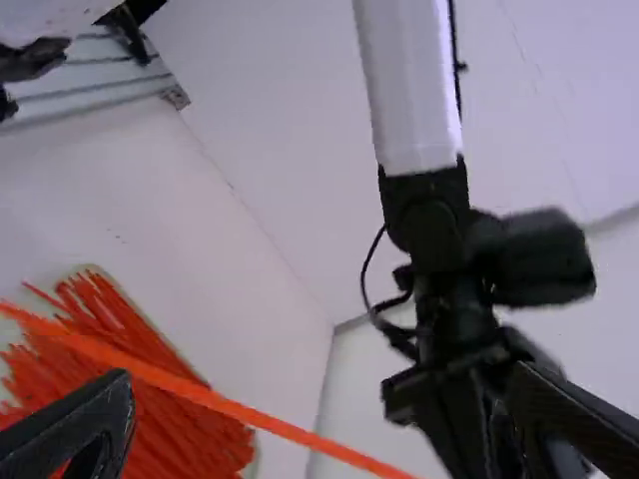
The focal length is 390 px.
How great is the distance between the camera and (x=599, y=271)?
724 mm

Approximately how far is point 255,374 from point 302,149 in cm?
43.9

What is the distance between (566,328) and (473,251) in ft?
1.677

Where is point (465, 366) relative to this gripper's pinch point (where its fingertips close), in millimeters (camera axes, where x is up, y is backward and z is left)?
(-37, -133, -84)

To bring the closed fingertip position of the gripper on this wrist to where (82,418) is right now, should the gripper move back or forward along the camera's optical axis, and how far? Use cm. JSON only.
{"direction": "back", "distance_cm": 2.1}

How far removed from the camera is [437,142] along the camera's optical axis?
0.242m

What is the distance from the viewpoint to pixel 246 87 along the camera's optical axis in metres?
0.752

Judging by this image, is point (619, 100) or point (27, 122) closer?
point (27, 122)

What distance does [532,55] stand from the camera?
2.150ft

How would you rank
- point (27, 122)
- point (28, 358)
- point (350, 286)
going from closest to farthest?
point (28, 358) → point (27, 122) → point (350, 286)

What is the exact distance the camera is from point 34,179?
1.501 ft

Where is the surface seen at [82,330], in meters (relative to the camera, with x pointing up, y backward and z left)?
(-0.096, -0.430, 0.264)

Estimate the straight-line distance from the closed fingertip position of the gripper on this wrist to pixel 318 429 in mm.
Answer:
745

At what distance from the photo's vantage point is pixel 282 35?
0.700 m

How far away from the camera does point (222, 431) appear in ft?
1.750

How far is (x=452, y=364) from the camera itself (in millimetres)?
233

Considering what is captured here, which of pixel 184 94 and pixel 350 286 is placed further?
pixel 350 286

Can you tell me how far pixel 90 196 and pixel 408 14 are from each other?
18.51 inches

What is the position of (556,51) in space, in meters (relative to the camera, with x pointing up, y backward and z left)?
(0.323, -0.648, -0.395)

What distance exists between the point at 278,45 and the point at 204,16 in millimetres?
144

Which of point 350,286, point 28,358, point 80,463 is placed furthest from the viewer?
point 350,286

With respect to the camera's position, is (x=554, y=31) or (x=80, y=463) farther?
(x=554, y=31)

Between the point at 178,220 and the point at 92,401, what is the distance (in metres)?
0.611

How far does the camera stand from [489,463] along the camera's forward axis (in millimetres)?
201

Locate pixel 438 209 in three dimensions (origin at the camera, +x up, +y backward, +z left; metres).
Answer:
(0.023, -0.259, -0.078)

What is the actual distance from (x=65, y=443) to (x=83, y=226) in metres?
0.495

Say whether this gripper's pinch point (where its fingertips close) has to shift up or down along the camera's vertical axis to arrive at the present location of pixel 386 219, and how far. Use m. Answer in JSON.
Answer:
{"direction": "up", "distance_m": 0.052}
